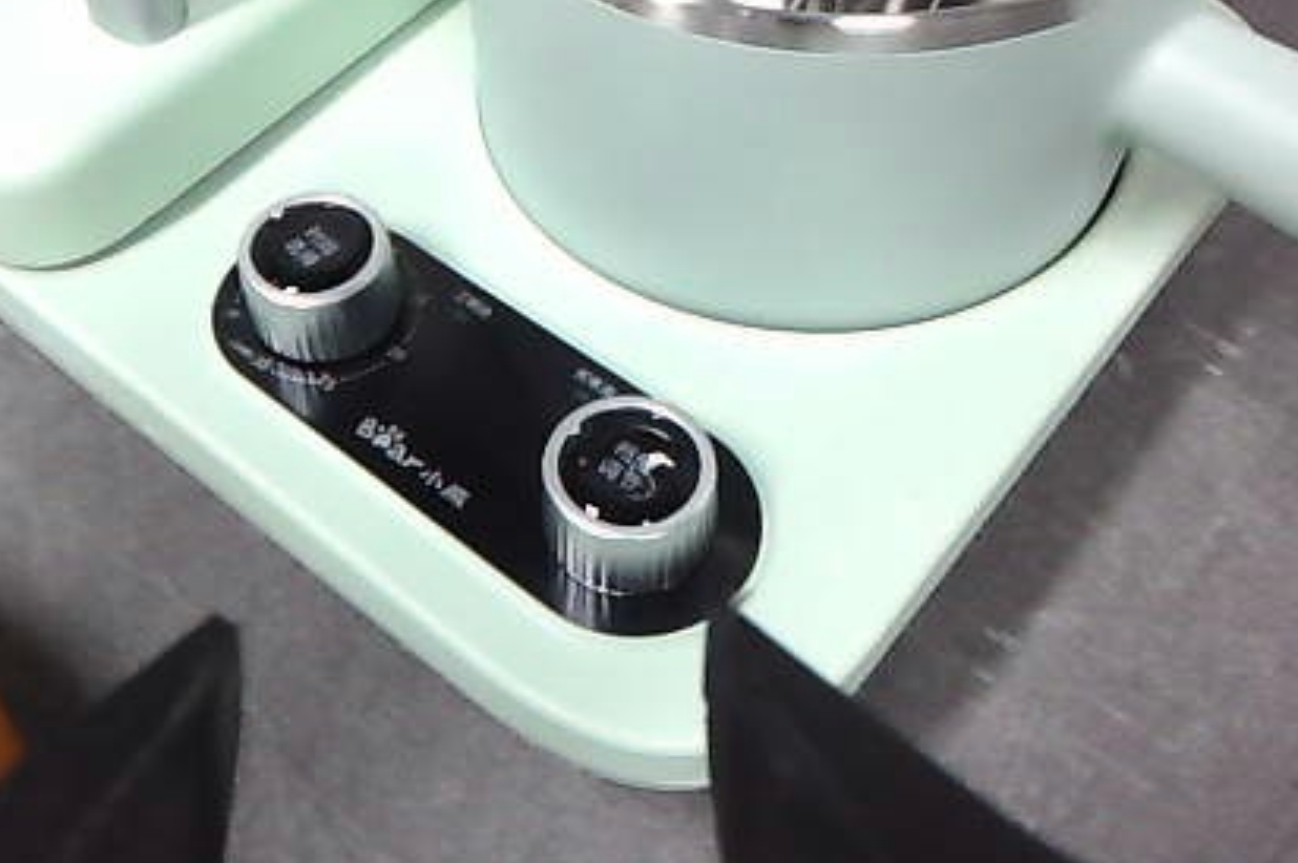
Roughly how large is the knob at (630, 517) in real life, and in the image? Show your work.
True size: about 3.7 cm
Endpoints: (630, 398), (630, 593)
Size in pixels = 593 - 398 = 195 px
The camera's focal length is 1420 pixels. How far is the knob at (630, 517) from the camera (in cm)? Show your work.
Depth = focal length * true size / size in pixels = 1420 * 3.7 / 195 = 26.9 cm
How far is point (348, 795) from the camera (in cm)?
30.7
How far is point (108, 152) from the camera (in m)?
0.32
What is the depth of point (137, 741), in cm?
9.7
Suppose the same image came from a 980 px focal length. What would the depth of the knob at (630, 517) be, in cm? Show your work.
Depth = focal length * true size / size in pixels = 980 * 3.7 / 195 = 18.6 cm
